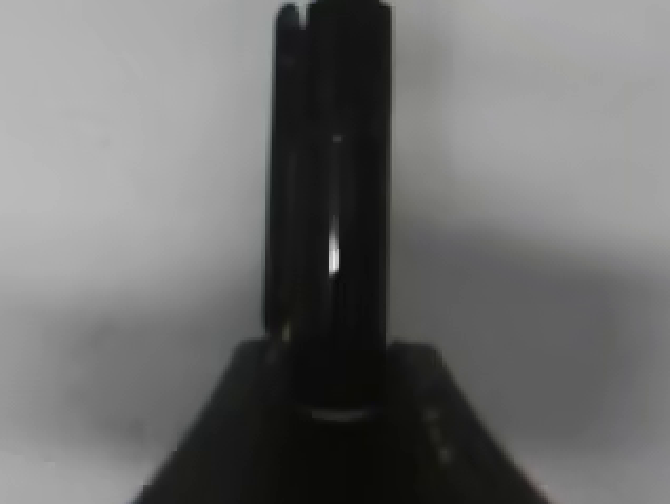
[request] what depth is the black pen at x=333, y=203 at
[reply] 12 cm
[request] If I'm looking through this camera, how far away is pixel x=399, y=133?
[reply] 16 cm
[request] Check: pixel x=531, y=325 nearer than 30 cm to camera?
[reply] yes
[request] Please compare pixel x=161, y=327 and pixel x=277, y=374 and say which is nearer to the camera.
[reply] pixel x=277, y=374
